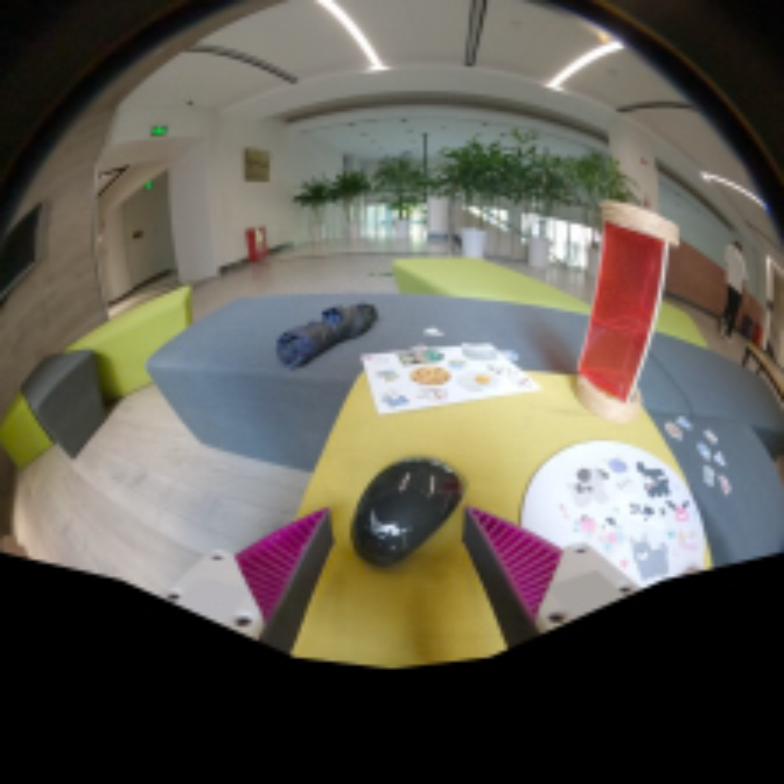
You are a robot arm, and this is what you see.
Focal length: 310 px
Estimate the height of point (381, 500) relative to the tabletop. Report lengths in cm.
It's 3.2cm up.
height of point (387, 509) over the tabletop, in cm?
Its height is 3.1cm.
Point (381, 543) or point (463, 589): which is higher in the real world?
It's point (381, 543).
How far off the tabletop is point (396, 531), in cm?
It's 2.8cm up.
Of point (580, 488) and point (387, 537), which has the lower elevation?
Point (580, 488) is lower.
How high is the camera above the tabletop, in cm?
The camera is at 20.5cm.
